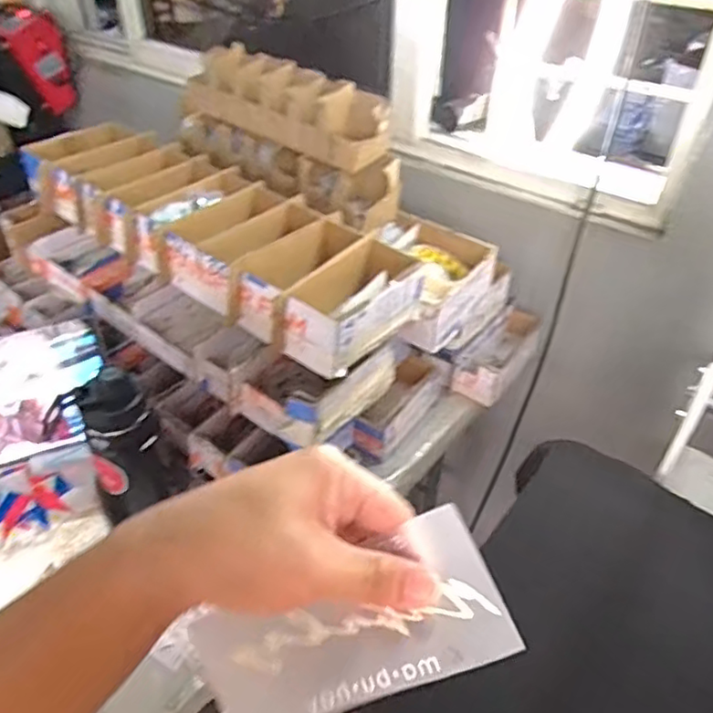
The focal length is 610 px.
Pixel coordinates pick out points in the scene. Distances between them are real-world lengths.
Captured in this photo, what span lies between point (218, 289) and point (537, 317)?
1.880 feet

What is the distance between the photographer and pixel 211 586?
25.3 centimetres

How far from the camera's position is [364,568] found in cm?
26.3

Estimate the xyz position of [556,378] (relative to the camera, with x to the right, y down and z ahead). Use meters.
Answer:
(0.330, 0.037, 1.024)

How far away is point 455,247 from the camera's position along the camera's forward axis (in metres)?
0.928

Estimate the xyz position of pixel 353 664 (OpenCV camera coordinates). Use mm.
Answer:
(-1, 148, 292)

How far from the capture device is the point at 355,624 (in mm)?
291

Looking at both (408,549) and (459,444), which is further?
(459,444)

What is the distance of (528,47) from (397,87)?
9.16 inches

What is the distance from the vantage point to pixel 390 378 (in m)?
0.761

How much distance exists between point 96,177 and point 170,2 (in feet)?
2.578

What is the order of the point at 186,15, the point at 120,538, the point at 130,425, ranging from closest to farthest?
the point at 120,538
the point at 130,425
the point at 186,15

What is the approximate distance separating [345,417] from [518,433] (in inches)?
18.68

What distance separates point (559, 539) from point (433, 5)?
0.796m

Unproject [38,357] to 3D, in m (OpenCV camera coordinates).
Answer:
(-0.393, 0.001, 0.748)

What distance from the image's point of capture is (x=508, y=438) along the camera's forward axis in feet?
3.566

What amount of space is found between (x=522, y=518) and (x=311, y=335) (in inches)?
11.55

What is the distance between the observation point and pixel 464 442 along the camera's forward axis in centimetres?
154.2

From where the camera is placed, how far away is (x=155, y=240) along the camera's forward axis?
2.548 ft

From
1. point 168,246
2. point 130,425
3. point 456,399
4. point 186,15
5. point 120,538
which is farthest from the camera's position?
point 186,15

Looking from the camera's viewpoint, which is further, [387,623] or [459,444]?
[459,444]

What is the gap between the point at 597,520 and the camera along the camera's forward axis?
0.640 meters

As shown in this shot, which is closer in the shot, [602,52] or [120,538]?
[120,538]
